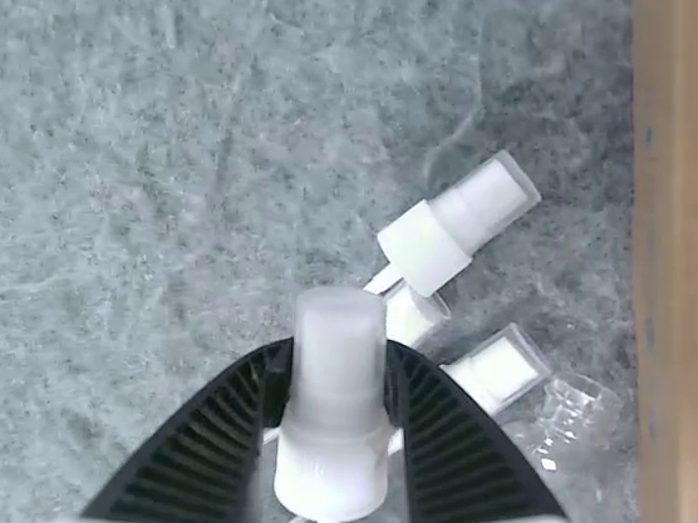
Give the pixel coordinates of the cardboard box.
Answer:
(697,213)

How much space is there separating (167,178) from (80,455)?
0.385 feet

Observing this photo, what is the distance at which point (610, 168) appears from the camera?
0.518 feet

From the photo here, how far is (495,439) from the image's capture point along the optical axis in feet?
0.32

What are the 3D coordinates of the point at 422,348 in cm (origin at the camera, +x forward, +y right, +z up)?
(18.0, 2.4, -2.8)

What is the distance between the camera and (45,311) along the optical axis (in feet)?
0.75

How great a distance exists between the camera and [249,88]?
19.0 centimetres

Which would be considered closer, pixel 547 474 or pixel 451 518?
pixel 451 518

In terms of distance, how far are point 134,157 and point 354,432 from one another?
0.14 m

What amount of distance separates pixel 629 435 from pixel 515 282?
0.06 meters

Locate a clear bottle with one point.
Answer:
[566, 428]

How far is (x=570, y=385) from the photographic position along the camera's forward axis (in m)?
0.17

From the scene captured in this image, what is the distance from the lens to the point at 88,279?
0.722 ft

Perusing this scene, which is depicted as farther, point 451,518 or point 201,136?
point 201,136

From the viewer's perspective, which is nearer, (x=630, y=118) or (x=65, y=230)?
(x=630, y=118)

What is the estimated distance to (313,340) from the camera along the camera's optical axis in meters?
0.12

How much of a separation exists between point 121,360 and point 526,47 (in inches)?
7.02

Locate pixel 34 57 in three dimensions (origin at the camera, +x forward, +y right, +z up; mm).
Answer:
(217, -117, 76)

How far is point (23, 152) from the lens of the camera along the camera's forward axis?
0.735ft
